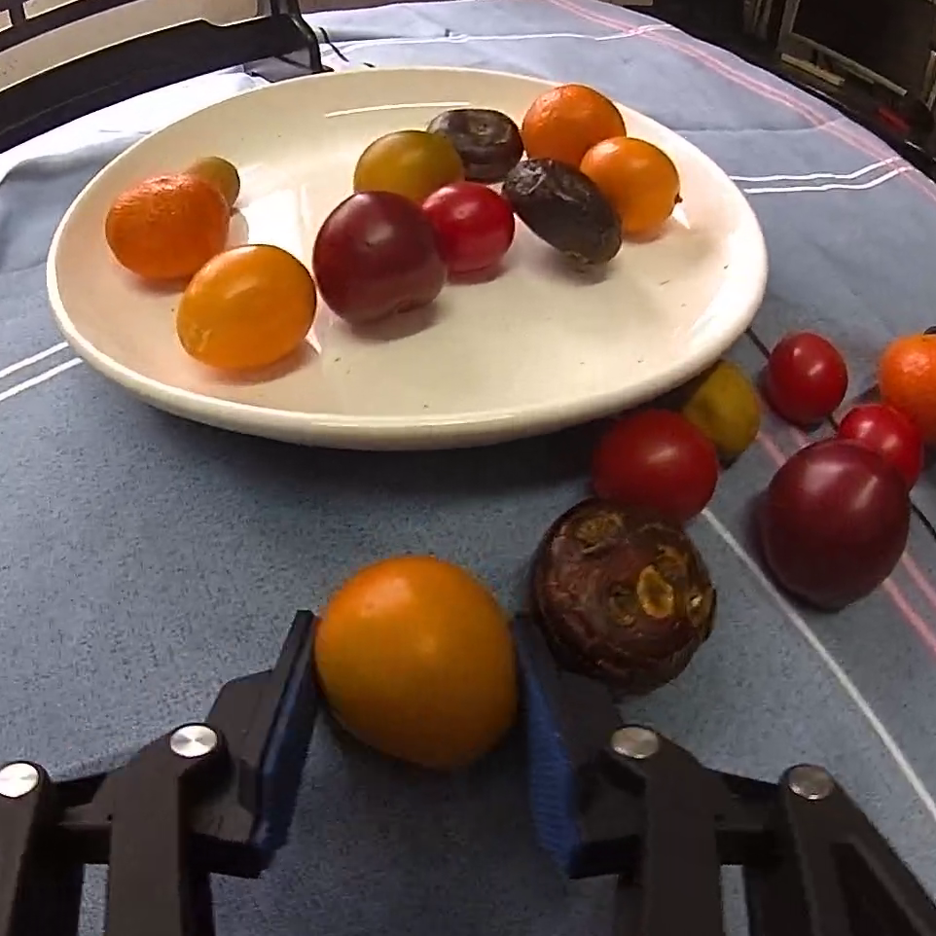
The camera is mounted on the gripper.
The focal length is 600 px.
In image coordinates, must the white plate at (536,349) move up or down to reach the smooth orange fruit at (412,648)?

down

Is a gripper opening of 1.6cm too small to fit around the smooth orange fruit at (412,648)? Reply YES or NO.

YES

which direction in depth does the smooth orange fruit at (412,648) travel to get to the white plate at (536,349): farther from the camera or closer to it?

farther

